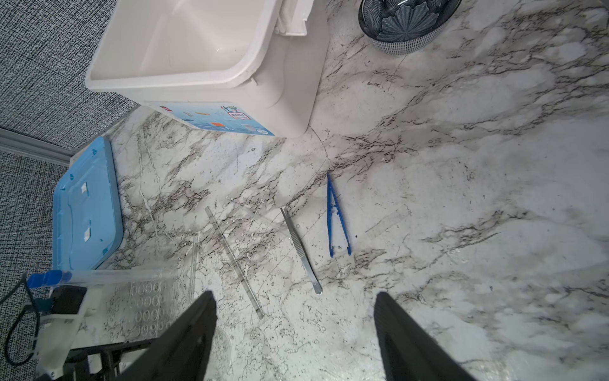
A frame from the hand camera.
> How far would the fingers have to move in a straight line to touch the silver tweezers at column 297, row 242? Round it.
Roughly 20 centimeters.
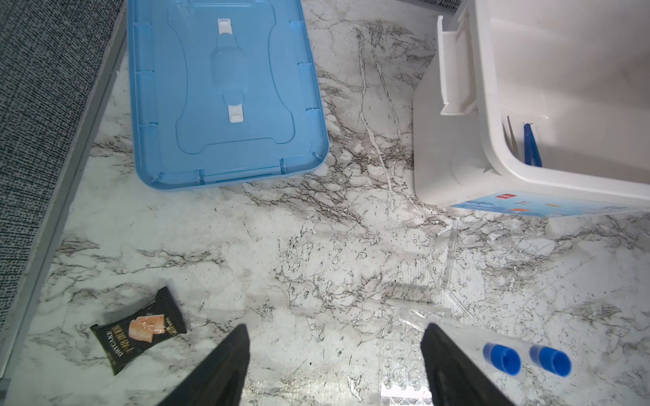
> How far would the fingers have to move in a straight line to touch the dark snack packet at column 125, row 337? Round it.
Roughly 27 centimeters.
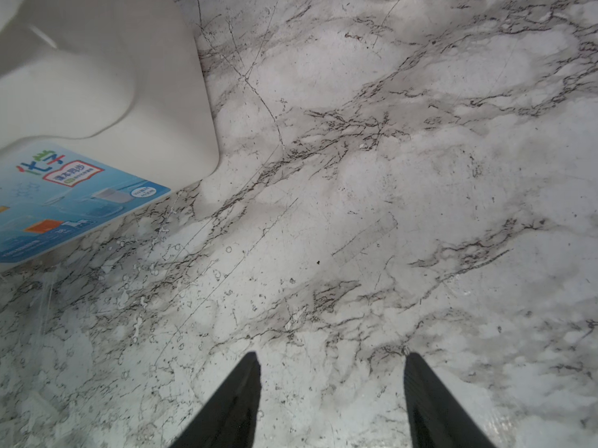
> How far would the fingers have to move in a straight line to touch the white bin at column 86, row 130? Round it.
Roughly 18 centimeters.
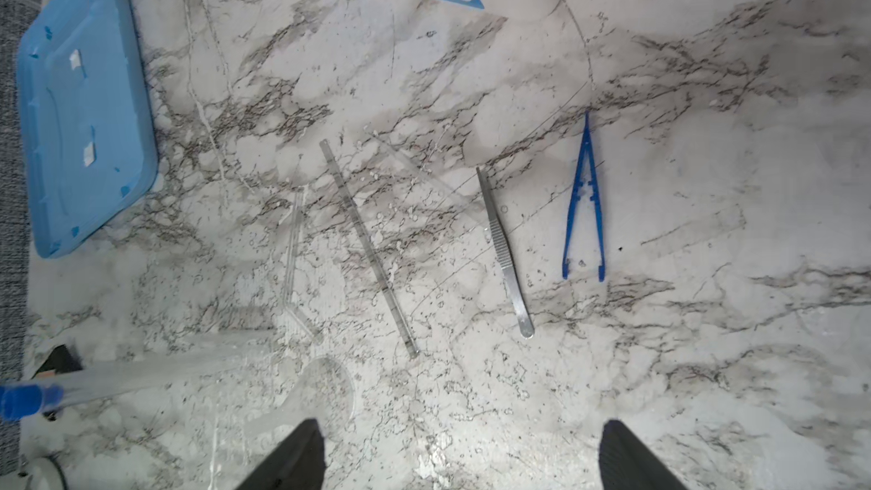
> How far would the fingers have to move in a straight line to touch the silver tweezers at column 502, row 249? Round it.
Roughly 18 centimeters.
